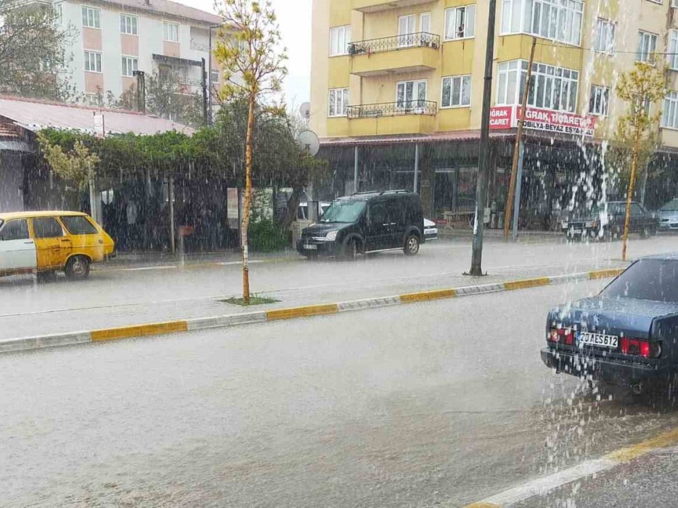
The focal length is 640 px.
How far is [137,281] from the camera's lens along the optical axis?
14.6m

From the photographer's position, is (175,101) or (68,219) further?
(175,101)

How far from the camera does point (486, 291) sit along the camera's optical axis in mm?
13636

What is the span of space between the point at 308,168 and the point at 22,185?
369 inches

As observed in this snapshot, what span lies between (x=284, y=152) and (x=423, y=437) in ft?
54.8

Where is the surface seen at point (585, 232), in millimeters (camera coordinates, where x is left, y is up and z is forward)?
(-10201, 892, 26750)

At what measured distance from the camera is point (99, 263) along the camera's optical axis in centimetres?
1785

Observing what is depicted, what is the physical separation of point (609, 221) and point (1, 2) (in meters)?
29.1

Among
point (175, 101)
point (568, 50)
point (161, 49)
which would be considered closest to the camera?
point (568, 50)

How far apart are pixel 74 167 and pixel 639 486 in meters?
16.2

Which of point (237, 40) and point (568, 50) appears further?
point (568, 50)

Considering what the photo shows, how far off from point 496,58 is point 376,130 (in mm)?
7695

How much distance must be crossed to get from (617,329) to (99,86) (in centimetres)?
5207

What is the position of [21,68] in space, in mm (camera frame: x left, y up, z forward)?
(15840, 9248, 31623)

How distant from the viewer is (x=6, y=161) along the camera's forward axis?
67.1ft

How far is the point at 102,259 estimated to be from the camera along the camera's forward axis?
598 inches

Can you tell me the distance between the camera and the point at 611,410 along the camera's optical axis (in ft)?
19.7

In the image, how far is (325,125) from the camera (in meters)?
39.3

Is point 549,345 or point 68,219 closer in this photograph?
point 549,345

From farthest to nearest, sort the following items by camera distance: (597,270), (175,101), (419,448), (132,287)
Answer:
(175,101) → (597,270) → (132,287) → (419,448)

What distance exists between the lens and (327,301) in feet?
37.9

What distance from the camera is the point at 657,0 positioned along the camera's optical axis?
37419mm

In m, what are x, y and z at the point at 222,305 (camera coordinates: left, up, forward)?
(2.02, -0.89, 11.08)
